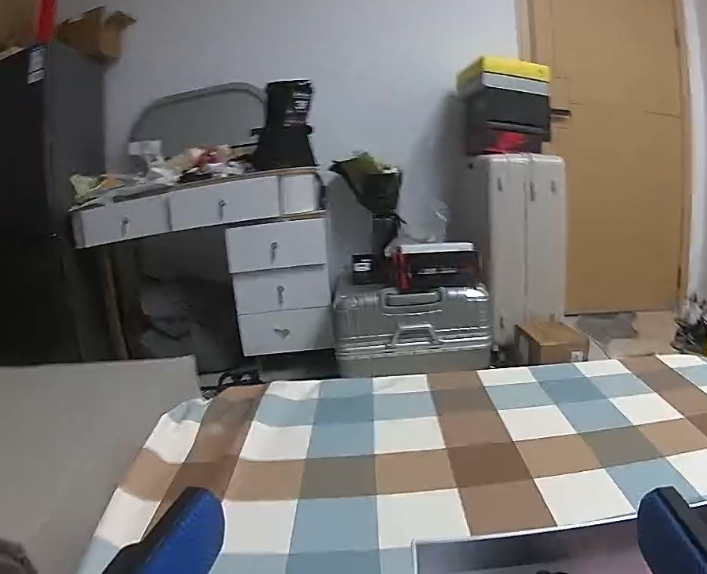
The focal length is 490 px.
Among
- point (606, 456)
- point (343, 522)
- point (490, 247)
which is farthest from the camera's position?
point (490, 247)

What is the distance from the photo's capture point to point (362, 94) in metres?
1.976

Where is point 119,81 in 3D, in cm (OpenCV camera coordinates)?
(-111.8, -97.9, 195.6)

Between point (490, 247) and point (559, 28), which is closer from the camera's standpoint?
point (490, 247)

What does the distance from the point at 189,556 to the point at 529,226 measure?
5.357 feet

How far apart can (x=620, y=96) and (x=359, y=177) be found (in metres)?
1.314

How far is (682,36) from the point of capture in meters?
1.827

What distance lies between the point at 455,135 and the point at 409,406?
5.700 ft

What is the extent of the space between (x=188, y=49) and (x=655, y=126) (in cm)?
219.6

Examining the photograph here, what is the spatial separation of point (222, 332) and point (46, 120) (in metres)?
1.120

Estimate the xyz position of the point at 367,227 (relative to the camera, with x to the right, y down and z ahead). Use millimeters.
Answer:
(56, -248, 2031)

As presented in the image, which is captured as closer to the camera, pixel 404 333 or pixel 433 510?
pixel 433 510

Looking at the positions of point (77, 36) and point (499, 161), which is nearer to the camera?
point (499, 161)

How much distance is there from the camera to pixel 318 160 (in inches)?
80.12

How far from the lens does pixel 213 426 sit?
48.9cm

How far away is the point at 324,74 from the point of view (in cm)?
195.7

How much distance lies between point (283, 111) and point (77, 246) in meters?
0.929

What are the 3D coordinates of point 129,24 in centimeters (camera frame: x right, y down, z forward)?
(-109.1, -125.5, 188.9)

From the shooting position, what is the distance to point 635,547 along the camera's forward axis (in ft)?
0.680

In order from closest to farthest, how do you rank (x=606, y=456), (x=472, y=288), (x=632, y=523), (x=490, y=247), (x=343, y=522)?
(x=632, y=523) → (x=343, y=522) → (x=606, y=456) → (x=472, y=288) → (x=490, y=247)

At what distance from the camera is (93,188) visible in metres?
1.757

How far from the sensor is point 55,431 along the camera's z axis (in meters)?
0.409

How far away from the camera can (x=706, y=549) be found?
0.206ft
